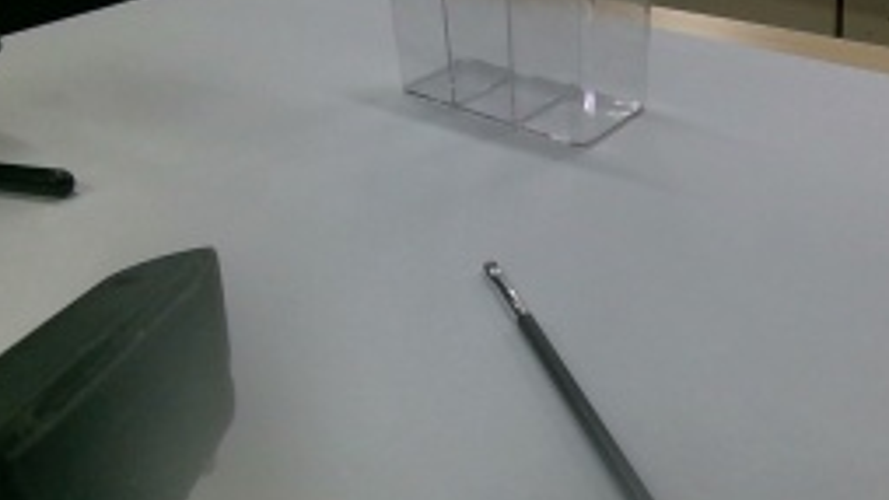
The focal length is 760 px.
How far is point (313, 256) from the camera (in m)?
0.29
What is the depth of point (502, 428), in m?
0.22
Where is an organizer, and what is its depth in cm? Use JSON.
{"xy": [523, 15], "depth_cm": 34.1}
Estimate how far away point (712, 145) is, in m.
0.35
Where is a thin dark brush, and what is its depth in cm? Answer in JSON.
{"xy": [600, 442], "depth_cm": 20.8}
